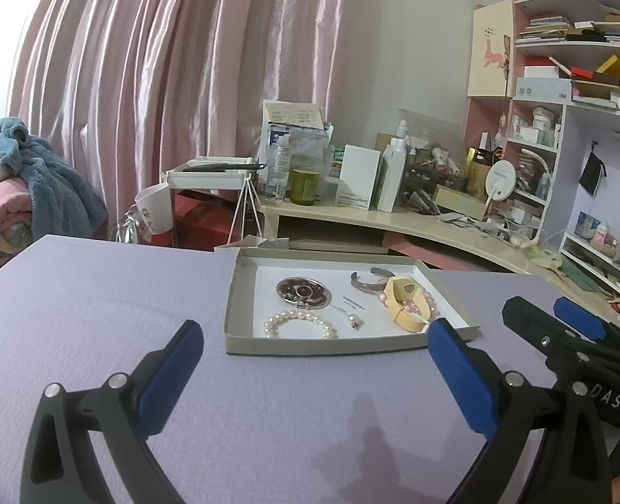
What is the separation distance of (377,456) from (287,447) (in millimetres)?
69

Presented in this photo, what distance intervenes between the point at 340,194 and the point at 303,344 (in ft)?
2.104

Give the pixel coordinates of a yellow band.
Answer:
[402,304]

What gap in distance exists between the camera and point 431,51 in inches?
35.89

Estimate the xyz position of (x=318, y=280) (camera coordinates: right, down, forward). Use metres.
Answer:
(0.012, 0.042, 0.394)

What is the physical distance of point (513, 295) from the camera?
0.418 meters

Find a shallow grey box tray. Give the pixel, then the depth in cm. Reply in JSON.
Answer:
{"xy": [240, 313], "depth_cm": 29.9}

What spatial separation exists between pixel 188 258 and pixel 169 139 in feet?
2.349

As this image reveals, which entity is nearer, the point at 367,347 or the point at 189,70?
the point at 367,347

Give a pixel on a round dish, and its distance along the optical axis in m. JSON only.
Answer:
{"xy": [303, 291], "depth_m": 0.354}

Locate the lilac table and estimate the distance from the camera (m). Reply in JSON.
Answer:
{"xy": [95, 304], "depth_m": 0.258}

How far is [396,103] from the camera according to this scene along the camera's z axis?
1.009m

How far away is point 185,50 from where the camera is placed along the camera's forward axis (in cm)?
74.3

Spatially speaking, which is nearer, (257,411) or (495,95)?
(257,411)

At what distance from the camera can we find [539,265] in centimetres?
62.8

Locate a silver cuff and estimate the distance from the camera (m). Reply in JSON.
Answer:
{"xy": [365, 282], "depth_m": 0.405}

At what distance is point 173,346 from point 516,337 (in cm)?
42.7

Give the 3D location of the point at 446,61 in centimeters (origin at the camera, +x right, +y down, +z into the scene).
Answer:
(63.3, -89.0, 93.5)

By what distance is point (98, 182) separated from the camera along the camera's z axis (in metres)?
0.866

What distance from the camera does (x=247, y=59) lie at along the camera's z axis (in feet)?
2.757

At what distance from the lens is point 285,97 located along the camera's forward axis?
945mm

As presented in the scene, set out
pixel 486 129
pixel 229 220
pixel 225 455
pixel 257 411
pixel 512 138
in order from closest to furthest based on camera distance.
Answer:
pixel 225 455 < pixel 257 411 < pixel 229 220 < pixel 512 138 < pixel 486 129

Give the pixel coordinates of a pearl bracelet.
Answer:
[300, 322]
